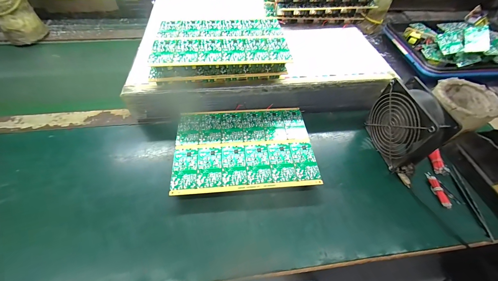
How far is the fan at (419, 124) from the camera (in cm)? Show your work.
Opposite edges: (387, 84), (440, 147)
Actual size ≈ 14.1 cm
Size in pixels = √((440 - 387)² + (147 - 84)²) = 82 px
Focal length ≈ 210 px
Depth = focal length · actual size / size in pixels = 210 · 14.1 / 82 = 36.1 cm
